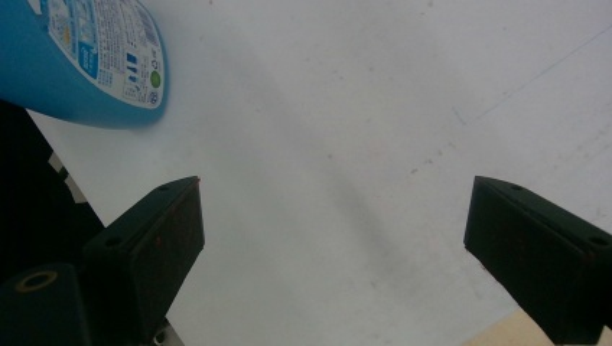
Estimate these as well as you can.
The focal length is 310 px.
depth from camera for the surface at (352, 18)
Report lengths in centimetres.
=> about 22.4 cm
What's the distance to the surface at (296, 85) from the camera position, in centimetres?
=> about 23.3 cm
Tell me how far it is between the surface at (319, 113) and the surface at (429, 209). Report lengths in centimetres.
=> about 10.6 cm
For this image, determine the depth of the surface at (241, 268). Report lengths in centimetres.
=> about 24.9 cm
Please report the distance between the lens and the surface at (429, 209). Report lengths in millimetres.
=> about 227 mm
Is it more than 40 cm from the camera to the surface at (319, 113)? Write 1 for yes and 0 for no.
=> 0
